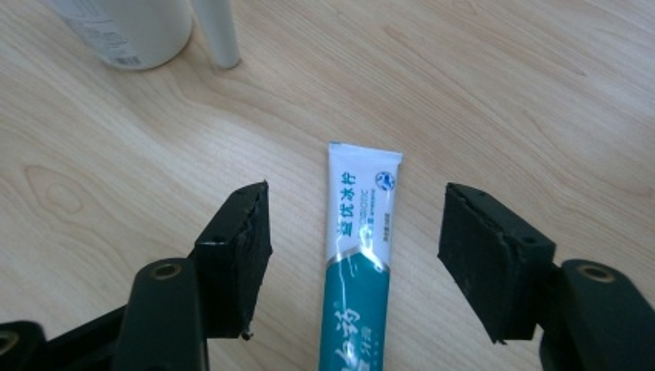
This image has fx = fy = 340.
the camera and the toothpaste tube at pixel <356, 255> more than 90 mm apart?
Yes.
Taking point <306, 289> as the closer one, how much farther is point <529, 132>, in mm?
Approximately 39 mm.
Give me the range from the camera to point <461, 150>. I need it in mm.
Approximately 222 mm.
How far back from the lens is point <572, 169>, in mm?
Approximately 223 mm.
